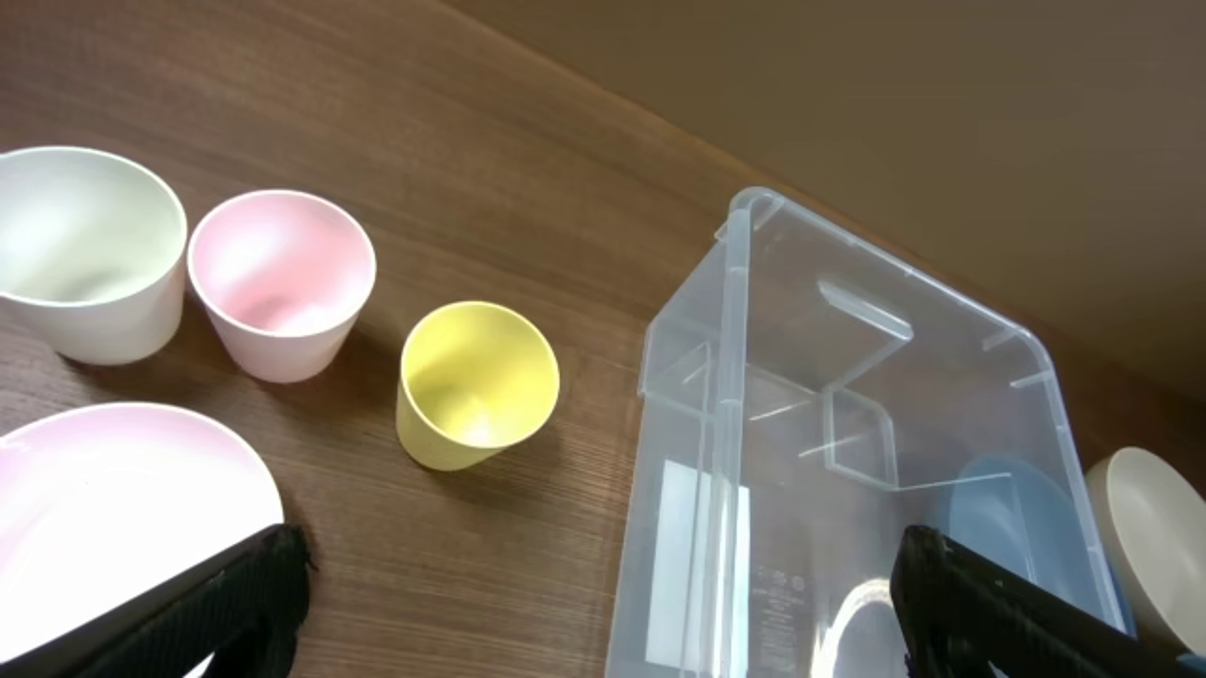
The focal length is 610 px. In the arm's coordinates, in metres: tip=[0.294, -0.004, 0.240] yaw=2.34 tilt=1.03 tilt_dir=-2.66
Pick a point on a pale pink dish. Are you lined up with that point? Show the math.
Pale pink dish: pixel (136, 486)
Going straight down, the gripper lands at: (378, 639)
Error right in the picture ≈ -0.118 m
Error up in the picture ≈ 0.058 m
Picture right, in the arm's axes = (cos(yaw), sin(yaw)) = (cos(2.34), sin(2.34)) = (-0.696, 0.718)
Picture up, in the arm's axes = (-sin(yaw), cos(yaw)) = (-0.718, -0.696)
Move = error right · picture right + error up · picture up = -0.118 · (-0.696, 0.718) + 0.058 · (-0.718, -0.696) = (0.040, -0.125) m
Target = tip + move = (0.294, -0.004) + (0.040, -0.125) = (0.334, -0.129) m
Distance to move = √(0.040² + (-0.125)²) = 0.131 m
Lined up (within 0.02 m)? 0.131 ≥ 0.02, so no
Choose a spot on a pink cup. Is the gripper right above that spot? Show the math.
Pink cup: pixel (283, 260)
Going straight down, the gripper lands at: (378, 639)
Error right in the picture ≈ -0.085 m
Error up in the picture ≈ 0.175 m
Picture right, in the arm's axes = (cos(yaw), sin(yaw)) = (cos(2.34), sin(2.34)) = (-0.696, 0.718)
Picture up, in the arm's axes = (-sin(yaw), cos(yaw)) = (-0.718, -0.696)
Move = error right · picture right + error up · picture up = -0.085 · (-0.696, 0.718) + 0.175 · (-0.718, -0.696) = (-0.066, -0.183) m
Target = tip + move = (0.294, -0.004) + (-0.066, -0.183) = (0.228, -0.187) m
Distance to move = √((-0.066)² + (-0.183)²) = 0.195 m
Lined up (within 0.02 m)? 0.195 ≥ 0.02, so no
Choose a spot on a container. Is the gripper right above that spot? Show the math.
Container: pixel (843, 387)
Going straight down, the gripper lands at: (378, 639)
Error right in the picture ≈ 0.324 m
Error up in the picture ≈ 0.193 m
Picture right, in the arm's axes = (cos(yaw), sin(yaw)) = (cos(2.34), sin(2.34)) = (-0.696, 0.718)
Picture up, in the arm's axes = (-sin(yaw), cos(yaw)) = (-0.718, -0.696)
Move = error right · picture right + error up · picture up = 0.324 · (-0.696, 0.718) + 0.193 · (-0.718, -0.696) = (-0.364, 0.098) m
Target = tip + move = (0.294, -0.004) + (-0.364, 0.098) = (-0.070, 0.094) m
Distance to move = √((-0.364)² + 0.098²) = 0.377 m
Lined up (within 0.02 m)? 0.377 ≥ 0.02, so no
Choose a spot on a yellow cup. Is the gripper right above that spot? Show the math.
Yellow cup: pixel (479, 385)
Going straight down, the gripper lands at: (378, 639)
Error right in the picture ≈ 0.031 m
Error up in the picture ≈ 0.136 m
Picture right, in the arm's axes = (cos(yaw), sin(yaw)) = (cos(2.34), sin(2.34)) = (-0.696, 0.718)
Picture up, in the arm's axes = (-sin(yaw), cos(yaw)) = (-0.718, -0.696)
Move = error right · picture right + error up · picture up = 0.031 · (-0.696, 0.718) + 0.136 · (-0.718, -0.696) = (-0.119, -0.072) m
Target = tip + move = (0.294, -0.004) + (-0.119, -0.072) = (0.175, -0.076) m
Distance to move = √((-0.119)² + (-0.072)²) = 0.139 m
Lined up (within 0.02 m)? 0.139 ≥ 0.02, so no
